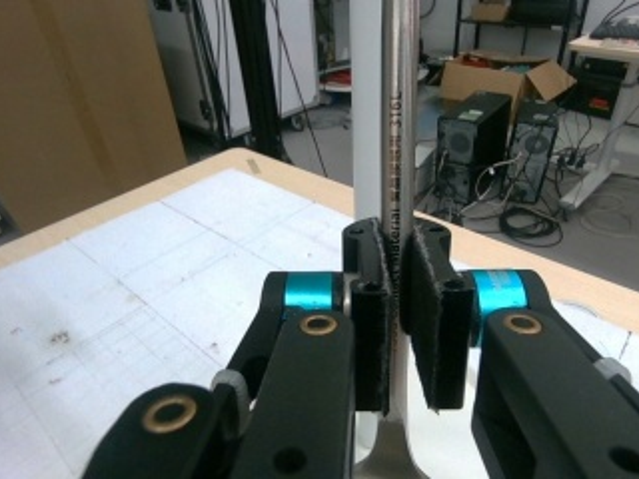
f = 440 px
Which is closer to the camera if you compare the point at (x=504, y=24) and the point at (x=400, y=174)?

the point at (x=400, y=174)

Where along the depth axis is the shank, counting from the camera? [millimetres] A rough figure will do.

96 mm

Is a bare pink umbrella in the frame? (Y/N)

N

